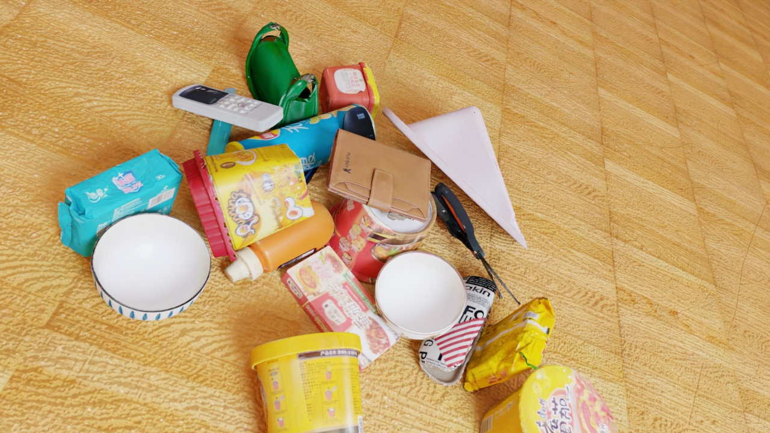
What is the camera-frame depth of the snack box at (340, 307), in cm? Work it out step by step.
Edges: (302, 260), (379, 356)
Actual span parallel to the image plane ≈ 15.5 cm
Apparent span = √((379 − 302)² + (356 − 260)²) = 123 px
Focal length ≈ 550 px
Distance = focal length × actual span ÷ apparent span = 550 × 15.5 ÷ 123 = 69.3 cm
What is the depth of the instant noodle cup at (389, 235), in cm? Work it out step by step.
Edges: (330, 212), (436, 212)
Actual span parallel to the image plane ≈ 14.1 cm
Apparent span = 436 − 330 = 106 px
Distance = focal length × actual span ÷ apparent span = 550 × 14.1 ÷ 106 = 73.2 cm
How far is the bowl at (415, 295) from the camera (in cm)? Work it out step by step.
Edges: (374, 295), (466, 295)
Actual span parallel to the image plane ≈ 11.6 cm
Apparent span = 466 − 374 = 92 px
Distance = focal length × actual span ÷ apparent span = 550 × 11.6 ÷ 92 = 69.3 cm
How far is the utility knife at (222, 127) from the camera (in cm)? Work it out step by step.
Edges: (230, 87), (215, 154)
Actual span parallel to the image plane ≈ 9.8 cm
Apparent span = √((230 − 215)² + (154 − 87)²) = 69 px
Distance = focal length × actual span ÷ apparent span = 550 × 9.8 ÷ 69 = 78.1 cm
